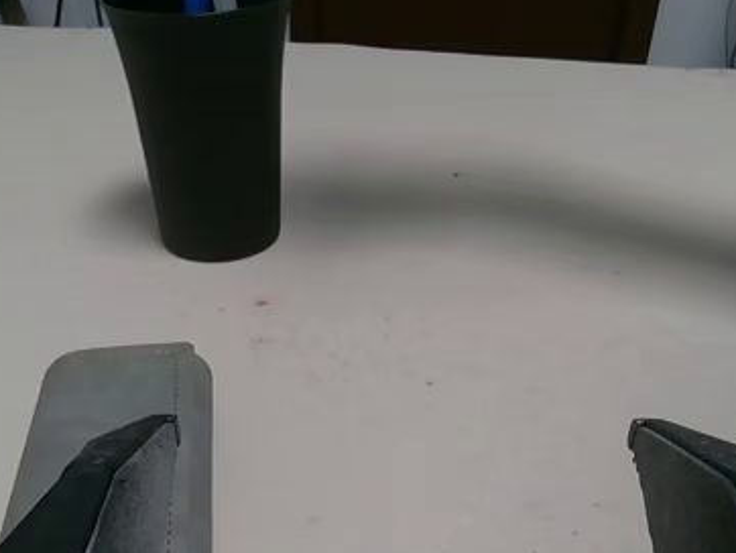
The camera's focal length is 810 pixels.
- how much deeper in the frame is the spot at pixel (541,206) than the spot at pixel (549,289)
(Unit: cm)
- Depth difference is 7.5 cm.
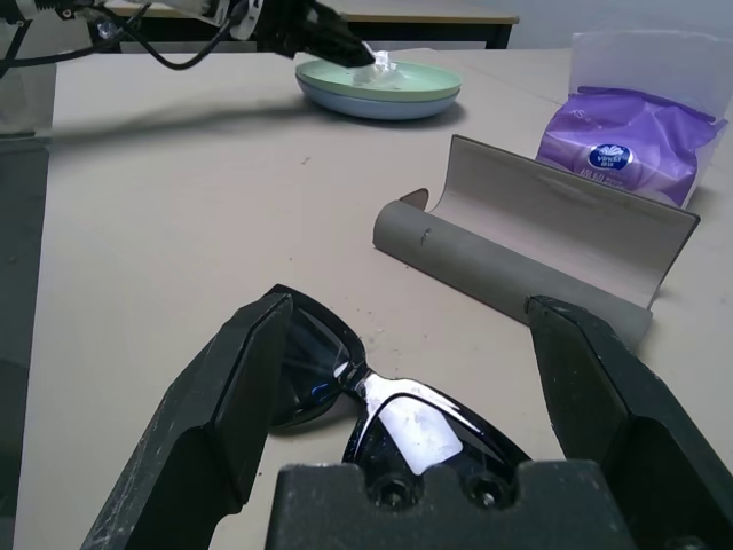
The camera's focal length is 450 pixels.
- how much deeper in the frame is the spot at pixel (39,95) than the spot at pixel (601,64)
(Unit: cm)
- Depth difference is 196.6 cm.
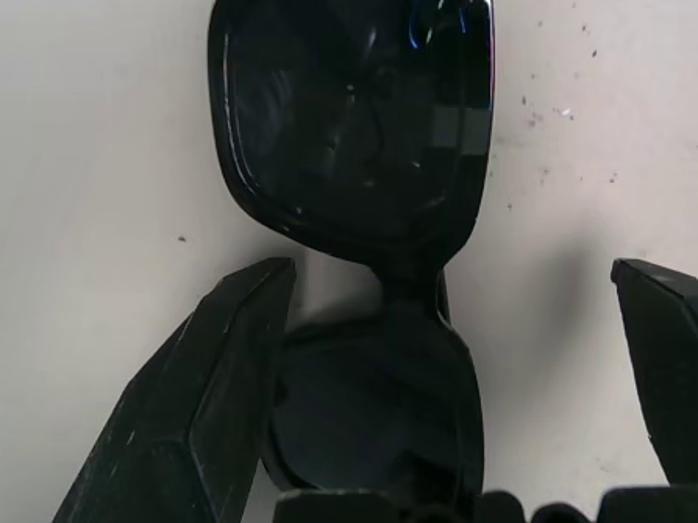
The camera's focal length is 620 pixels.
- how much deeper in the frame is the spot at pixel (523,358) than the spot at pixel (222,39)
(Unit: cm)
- Depth difference is 4.4 cm.
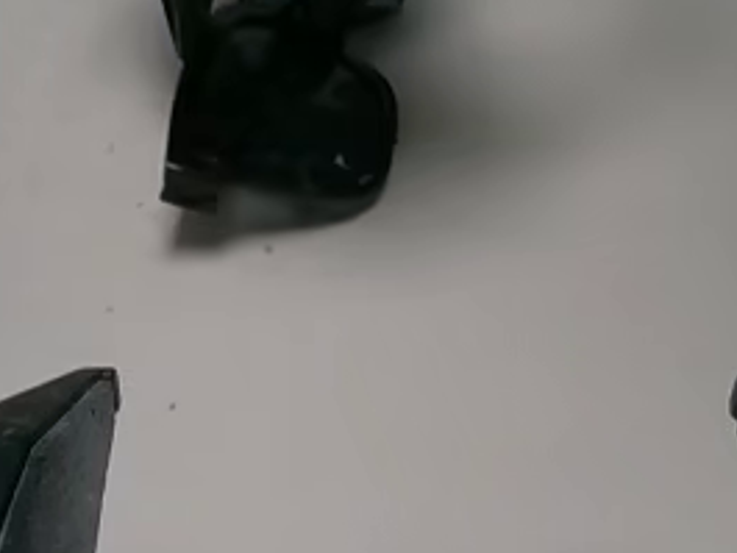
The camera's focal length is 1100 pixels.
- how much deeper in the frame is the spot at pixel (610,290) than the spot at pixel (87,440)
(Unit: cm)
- Depth difference is 11.3 cm.
